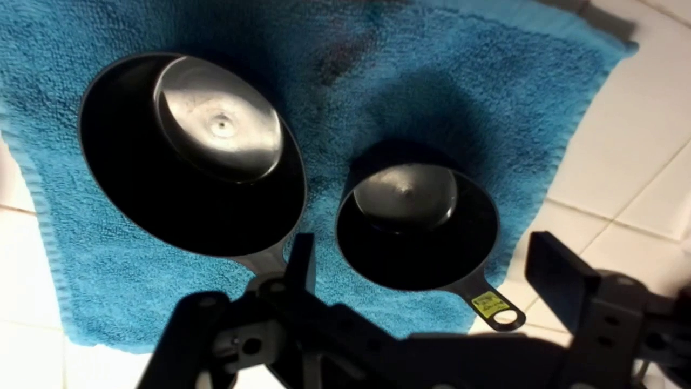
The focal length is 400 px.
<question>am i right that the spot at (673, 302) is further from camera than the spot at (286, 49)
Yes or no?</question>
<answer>No</answer>
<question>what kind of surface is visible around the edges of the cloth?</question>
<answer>pale tiles</answer>
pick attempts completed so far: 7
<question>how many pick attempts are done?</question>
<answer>7 attempts</answer>
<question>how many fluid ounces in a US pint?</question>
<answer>16 fluid ounces</answer>
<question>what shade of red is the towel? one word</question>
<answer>Blue</answer>
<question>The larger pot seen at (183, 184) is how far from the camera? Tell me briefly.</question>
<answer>Roughly 8.0 inches.</answer>
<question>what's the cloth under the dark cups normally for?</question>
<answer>drying or wiping things</answer>
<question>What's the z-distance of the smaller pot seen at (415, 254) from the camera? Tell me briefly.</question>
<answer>About 9.5 inches from the camera.</answer>
